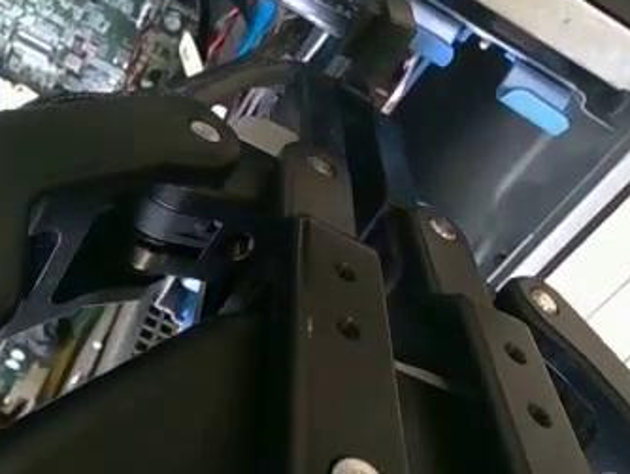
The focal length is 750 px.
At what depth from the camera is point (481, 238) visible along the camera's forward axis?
0.211 m

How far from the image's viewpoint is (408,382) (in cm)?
9.6

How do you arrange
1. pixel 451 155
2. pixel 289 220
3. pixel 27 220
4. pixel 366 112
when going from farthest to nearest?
pixel 451 155
pixel 366 112
pixel 289 220
pixel 27 220

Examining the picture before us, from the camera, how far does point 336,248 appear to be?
0.099 m

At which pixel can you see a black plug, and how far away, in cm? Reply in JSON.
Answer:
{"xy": [376, 40], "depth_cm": 12.9}

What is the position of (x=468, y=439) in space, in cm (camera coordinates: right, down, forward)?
(1.8, 2.3, 9.0)

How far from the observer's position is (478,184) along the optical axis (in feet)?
0.734

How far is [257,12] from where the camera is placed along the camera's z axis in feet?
0.702

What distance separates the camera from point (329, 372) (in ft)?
0.261

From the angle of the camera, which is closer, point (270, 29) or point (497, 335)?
point (497, 335)

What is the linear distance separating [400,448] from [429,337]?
0.035 m

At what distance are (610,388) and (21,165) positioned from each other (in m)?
0.085

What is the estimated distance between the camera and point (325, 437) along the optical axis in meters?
0.072

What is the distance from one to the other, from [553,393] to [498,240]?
0.362 feet

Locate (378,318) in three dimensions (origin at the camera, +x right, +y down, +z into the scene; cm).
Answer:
(0.8, 1.0, 9.2)

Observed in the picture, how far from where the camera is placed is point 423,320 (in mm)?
112

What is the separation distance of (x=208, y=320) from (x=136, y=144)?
0.027m

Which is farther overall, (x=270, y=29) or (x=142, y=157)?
(x=270, y=29)
